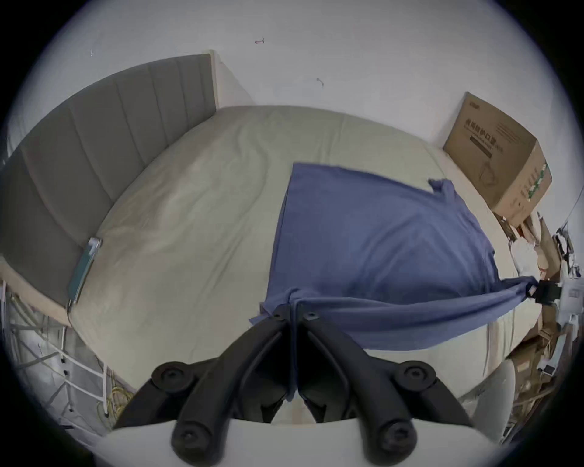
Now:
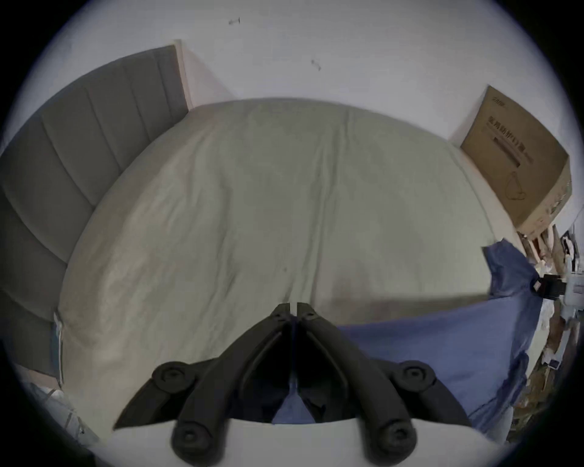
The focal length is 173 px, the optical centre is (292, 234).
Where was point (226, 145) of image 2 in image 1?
[256, 137]
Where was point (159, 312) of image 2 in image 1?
[216, 220]
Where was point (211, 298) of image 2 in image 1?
[258, 208]
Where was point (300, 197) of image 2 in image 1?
[310, 165]
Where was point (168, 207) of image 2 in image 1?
[220, 168]
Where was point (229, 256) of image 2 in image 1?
[269, 189]
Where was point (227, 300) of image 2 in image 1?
[269, 209]
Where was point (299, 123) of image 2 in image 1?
[306, 127]
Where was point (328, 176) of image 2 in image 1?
[327, 156]
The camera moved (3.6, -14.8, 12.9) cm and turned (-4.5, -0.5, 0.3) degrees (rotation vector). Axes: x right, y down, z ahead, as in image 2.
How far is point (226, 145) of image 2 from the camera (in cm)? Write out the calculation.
Same point in image 1: (256, 137)
Lens distortion: too large to triangulate
Estimated depth: about 33.9 cm
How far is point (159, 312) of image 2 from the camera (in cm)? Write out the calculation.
Same point in image 1: (216, 220)
Lens distortion: too large to triangulate
Estimated depth: about 16.4 cm
